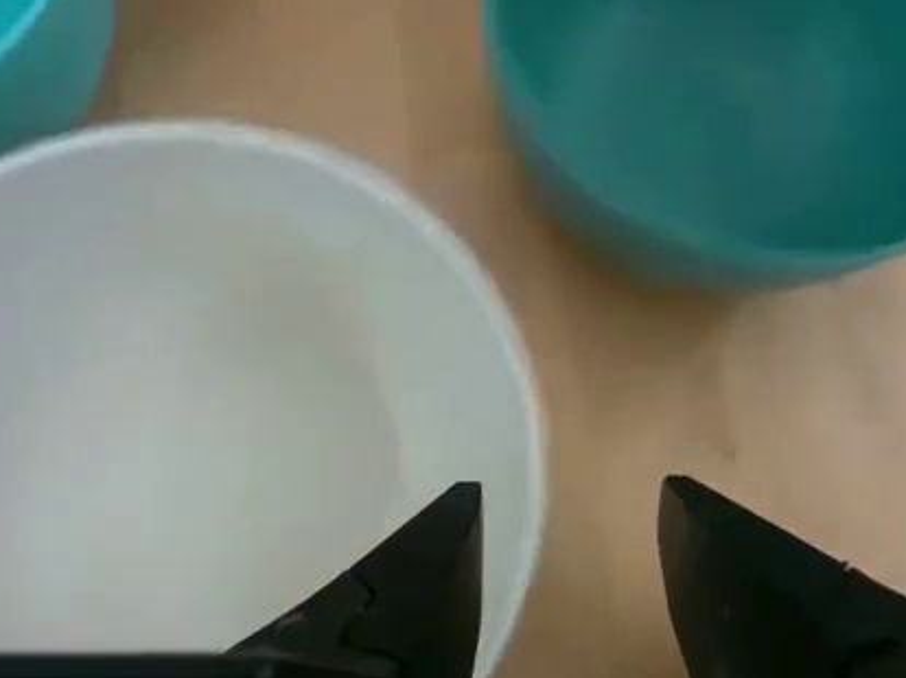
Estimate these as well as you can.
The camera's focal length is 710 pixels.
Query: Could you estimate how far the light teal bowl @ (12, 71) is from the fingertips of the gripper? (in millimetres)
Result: 170 mm, roughly.
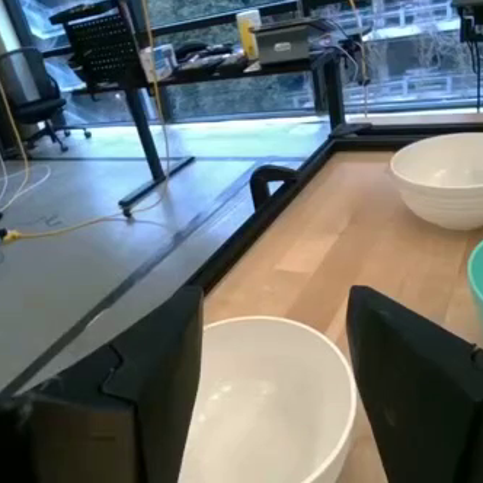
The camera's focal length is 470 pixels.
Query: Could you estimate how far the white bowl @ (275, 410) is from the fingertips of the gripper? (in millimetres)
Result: 273 mm, roughly.
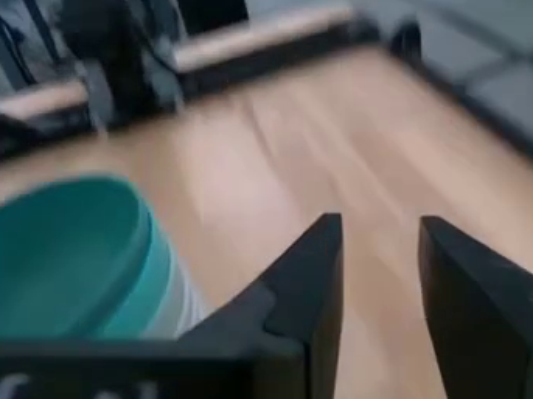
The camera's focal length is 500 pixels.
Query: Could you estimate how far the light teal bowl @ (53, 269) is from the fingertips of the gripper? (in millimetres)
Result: 257 mm, roughly.
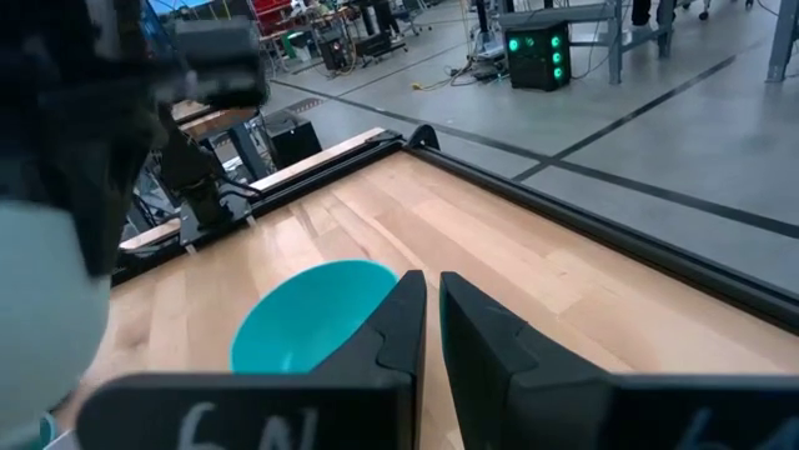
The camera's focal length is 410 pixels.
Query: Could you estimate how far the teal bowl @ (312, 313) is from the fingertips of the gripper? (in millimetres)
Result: 303 mm, roughly.
